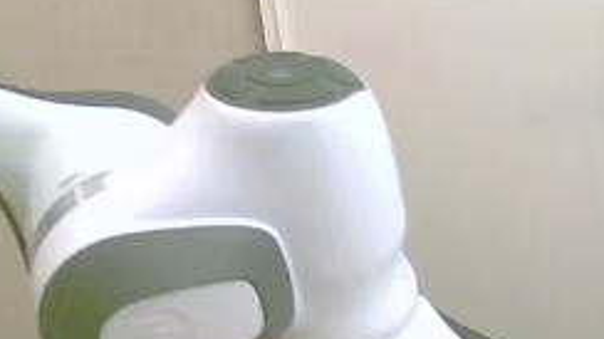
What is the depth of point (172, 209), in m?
0.412
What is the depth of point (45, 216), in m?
0.450
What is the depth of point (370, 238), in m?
0.441
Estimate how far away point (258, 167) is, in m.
0.412
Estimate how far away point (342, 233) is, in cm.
43.2
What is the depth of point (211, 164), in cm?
41.3
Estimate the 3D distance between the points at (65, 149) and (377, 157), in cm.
16.1
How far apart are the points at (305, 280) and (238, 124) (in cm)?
8.0
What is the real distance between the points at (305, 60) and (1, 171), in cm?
17.0
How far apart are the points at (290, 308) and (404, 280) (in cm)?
6.8
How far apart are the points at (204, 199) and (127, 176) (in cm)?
3.9
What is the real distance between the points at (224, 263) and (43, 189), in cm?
12.0
